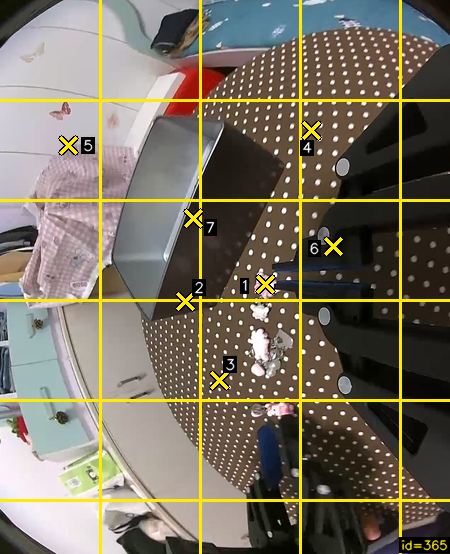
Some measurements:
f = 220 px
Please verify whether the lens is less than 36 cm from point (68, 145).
no

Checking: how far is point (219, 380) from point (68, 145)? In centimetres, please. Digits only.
143.6

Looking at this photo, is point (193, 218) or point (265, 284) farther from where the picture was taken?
point (265, 284)

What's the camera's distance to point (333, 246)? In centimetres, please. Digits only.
7.4

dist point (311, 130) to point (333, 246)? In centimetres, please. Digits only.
11.2

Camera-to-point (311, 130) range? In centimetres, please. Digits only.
12.6

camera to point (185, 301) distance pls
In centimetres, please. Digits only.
16.4

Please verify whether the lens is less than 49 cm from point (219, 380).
yes

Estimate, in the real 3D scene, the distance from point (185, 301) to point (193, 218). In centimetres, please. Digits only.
6.9

